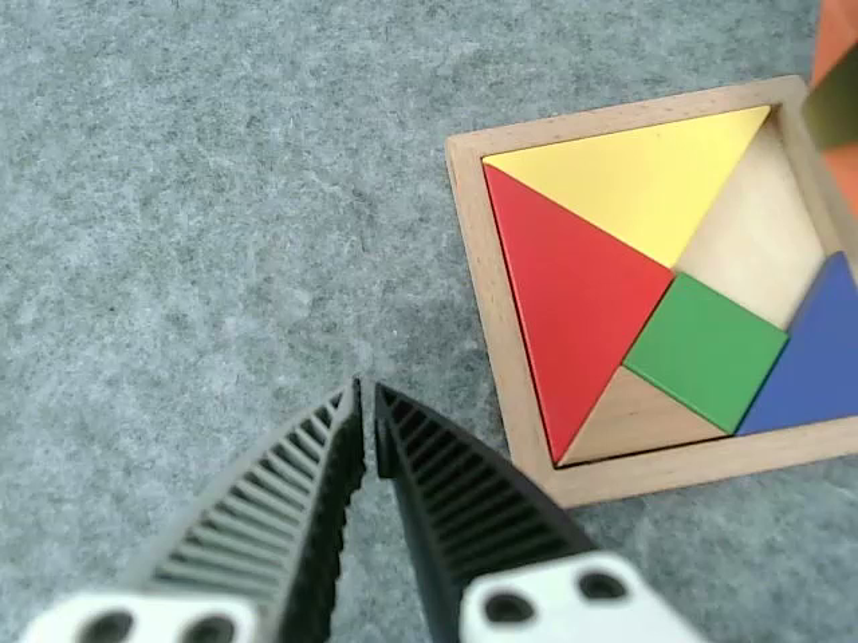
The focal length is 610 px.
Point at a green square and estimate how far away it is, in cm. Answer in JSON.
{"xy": [704, 351], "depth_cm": 16.7}
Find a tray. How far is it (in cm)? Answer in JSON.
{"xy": [476, 268], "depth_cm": 17.4}
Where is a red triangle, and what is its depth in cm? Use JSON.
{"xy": [570, 287], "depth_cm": 17.1}
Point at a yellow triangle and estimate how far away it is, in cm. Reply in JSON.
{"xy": [644, 176], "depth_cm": 17.8}
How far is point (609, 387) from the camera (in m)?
0.166
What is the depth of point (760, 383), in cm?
16.6
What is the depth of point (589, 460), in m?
0.163
